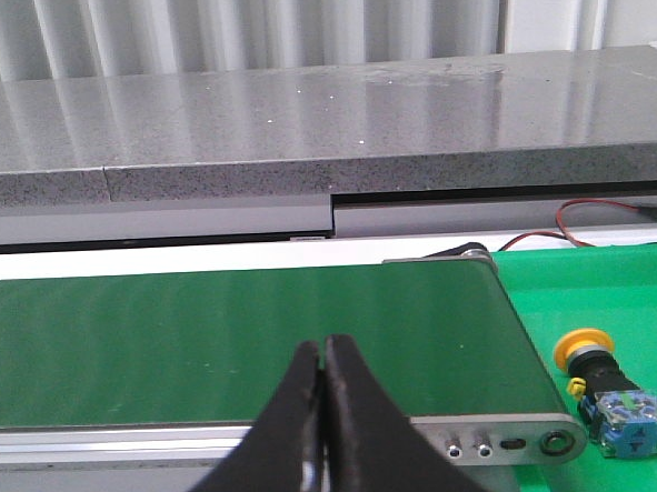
depth reading for the button @ <607, 389> = 13.0 inches
the green conveyor belt @ <232, 333> behind the surface at <117, 415> (depth) = 2.2 inches
measured depth of the surface at <77, 409> = 11.2 inches
depth order the surface at <217, 298> vs the bright green tray @ <610, 289> - farther = the bright green tray @ <610, 289>
Euclidean the green conveyor belt @ <232, 333>–the button @ <607, 389> = 8.8 inches
